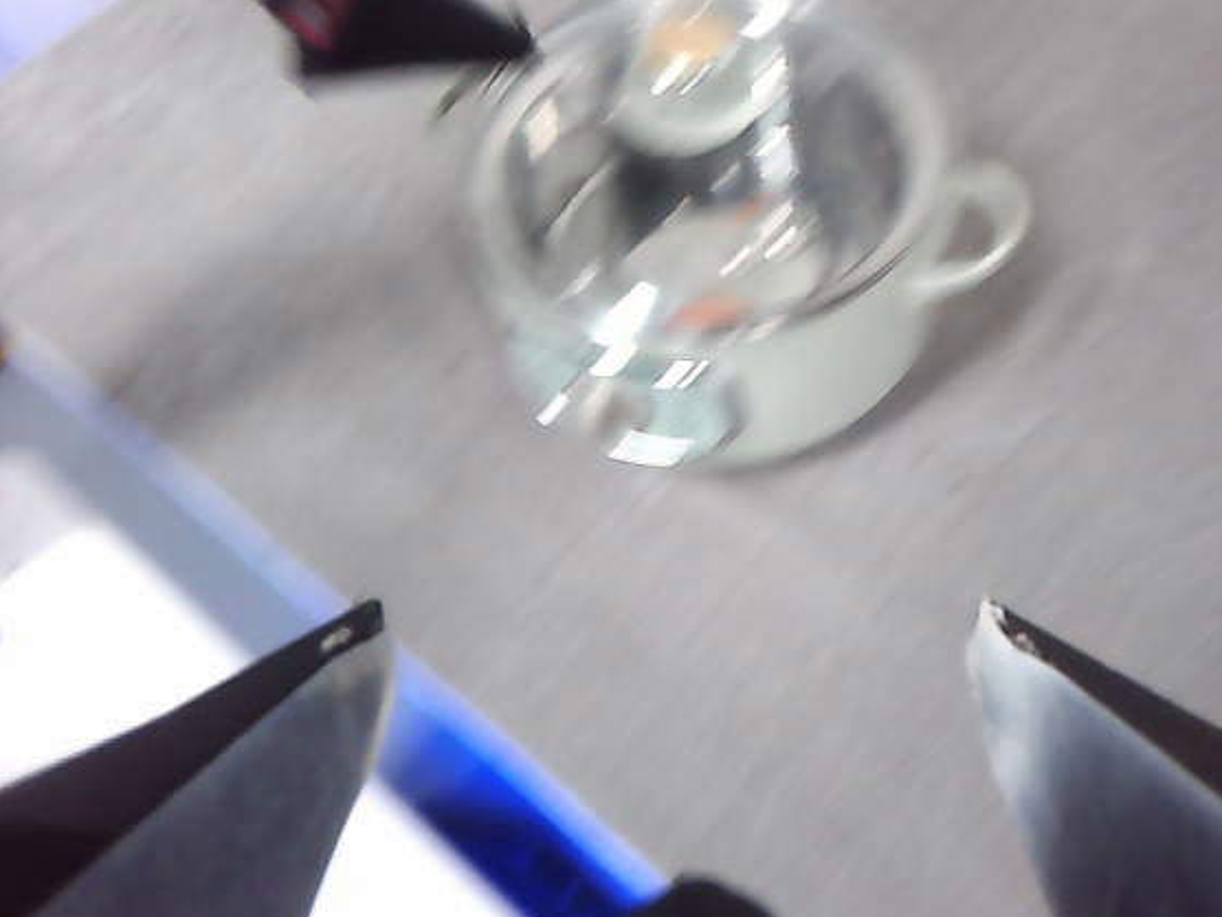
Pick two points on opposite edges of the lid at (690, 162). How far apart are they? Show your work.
Real span ≈ 22.7 cm
Edge pixels: (489, 264), (901, 57)
Span in the image = √((901 − 489)² + (264 − 57)²) = 461 px
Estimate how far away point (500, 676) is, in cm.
49.9
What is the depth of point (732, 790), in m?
0.462
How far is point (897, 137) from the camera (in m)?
0.498
